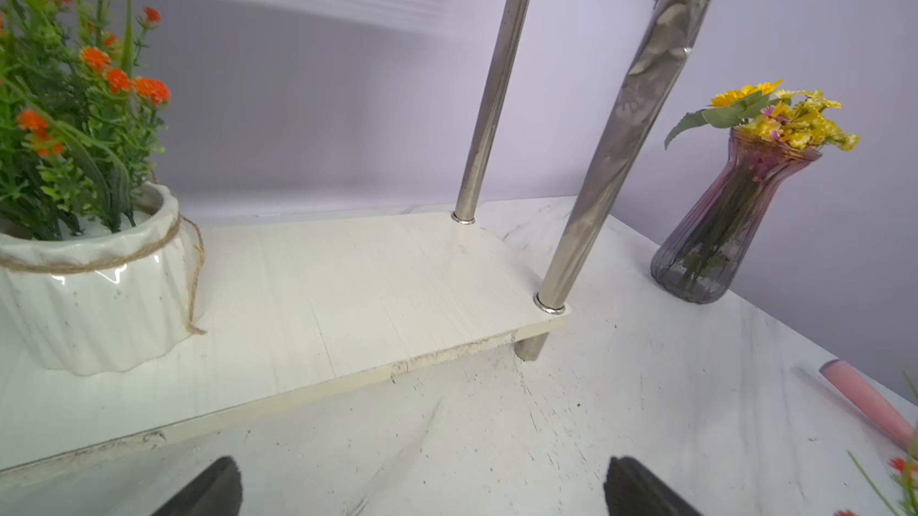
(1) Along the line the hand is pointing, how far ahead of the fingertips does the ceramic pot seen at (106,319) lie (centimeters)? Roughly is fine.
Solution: 10 cm.
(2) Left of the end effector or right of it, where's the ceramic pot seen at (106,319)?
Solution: Left.
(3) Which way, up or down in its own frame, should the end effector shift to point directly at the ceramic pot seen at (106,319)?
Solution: Down.
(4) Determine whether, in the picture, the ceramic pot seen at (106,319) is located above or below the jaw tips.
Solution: Above.
